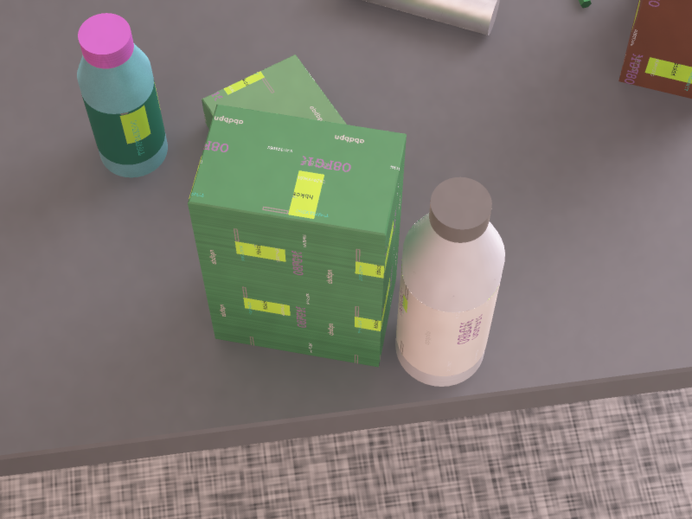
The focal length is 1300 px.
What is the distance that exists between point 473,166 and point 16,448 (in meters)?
0.332

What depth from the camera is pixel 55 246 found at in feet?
2.649

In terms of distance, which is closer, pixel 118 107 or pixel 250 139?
pixel 250 139

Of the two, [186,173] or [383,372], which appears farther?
[186,173]

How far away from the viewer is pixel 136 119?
0.781m

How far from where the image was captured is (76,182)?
831 millimetres

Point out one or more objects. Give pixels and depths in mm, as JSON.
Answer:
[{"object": "box", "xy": [298, 232], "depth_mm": 644}]

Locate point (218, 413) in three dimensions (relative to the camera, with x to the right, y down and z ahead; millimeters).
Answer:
(-74, 89, 754)

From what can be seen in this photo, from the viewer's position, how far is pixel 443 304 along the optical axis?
2.198 feet

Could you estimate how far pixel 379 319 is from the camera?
71.2cm

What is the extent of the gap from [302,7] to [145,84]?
0.575 feet

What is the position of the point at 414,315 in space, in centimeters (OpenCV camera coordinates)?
(3.7, 3.0, 69.8)

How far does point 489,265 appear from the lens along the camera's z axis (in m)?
0.659

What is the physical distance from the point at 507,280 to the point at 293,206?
0.671 ft

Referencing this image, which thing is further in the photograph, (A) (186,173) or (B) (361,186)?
(A) (186,173)

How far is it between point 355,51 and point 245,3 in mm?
87

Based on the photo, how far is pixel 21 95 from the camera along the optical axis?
0.864 m

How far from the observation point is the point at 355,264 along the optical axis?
2.172 ft
